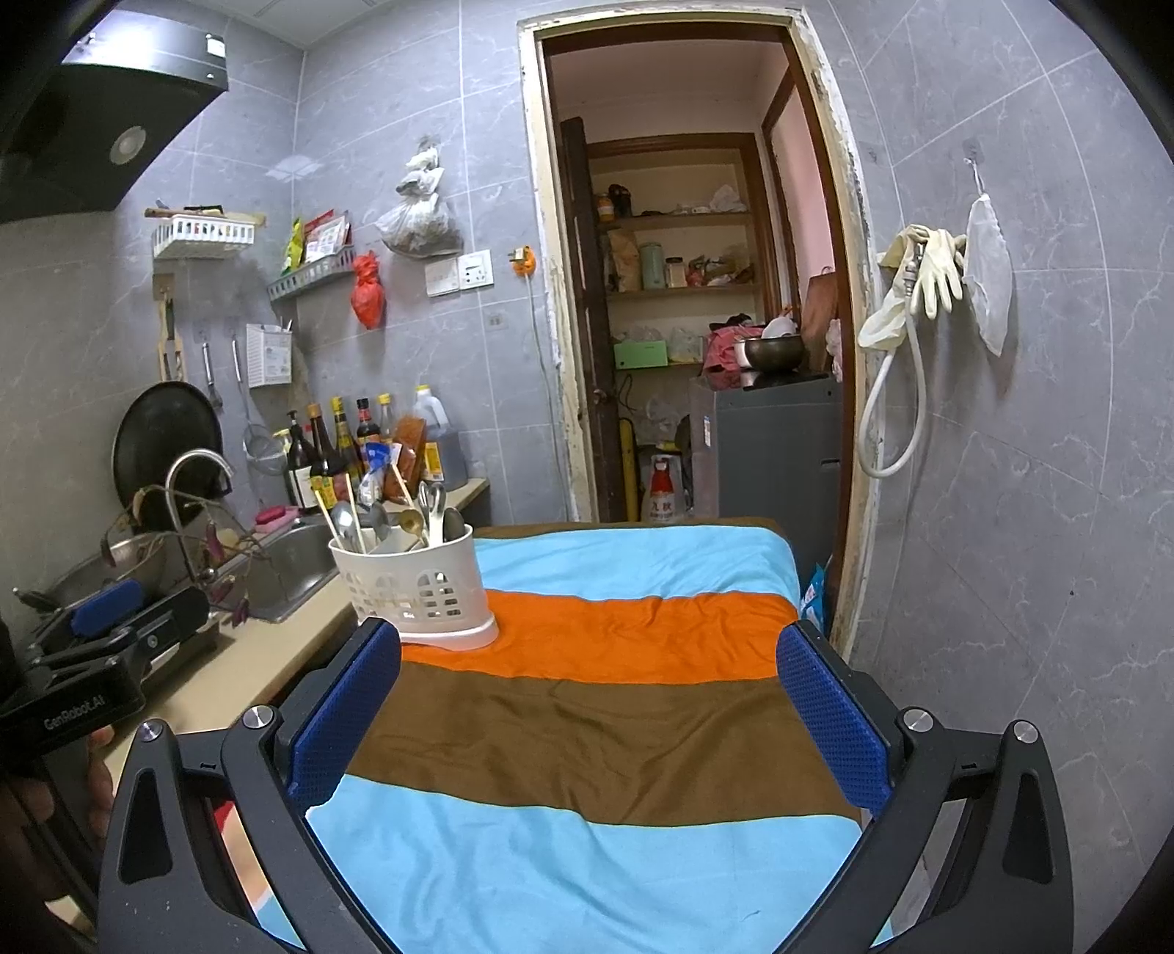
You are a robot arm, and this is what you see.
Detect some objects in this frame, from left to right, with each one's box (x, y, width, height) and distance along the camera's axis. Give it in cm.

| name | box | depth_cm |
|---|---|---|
| stainless steel sink | [246, 518, 92, 104] | 91.3 |
| white plastic utensil basket | [246, 324, 47, 64] | 88.1 |
| glass sauce bottle | [286, 410, 32, 104] | 95.6 |
| glass sauce bottle | [307, 403, 39, 106] | 95.0 |
| striped cloth | [309, 525, 550, 429] | 29.6 |
| white plastic utensil basket | [329, 525, 169, 125] | 45.0 |
| glass sauce bottle | [331, 396, 34, 86] | 102.8 |
| red plastic bag | [350, 252, 35, 77] | 93.2 |
| glass sauce bottle | [355, 398, 26, 72] | 106.2 |
| metal spoon | [395, 509, 31, 41] | 47.2 |
| metal spoon | [442, 507, 23, 35] | 47.2 |
| gray refrigerator | [690, 374, 152, 214] | 131.8 |
| white rubber glove | [857, 226, 65, 126] | 73.7 |

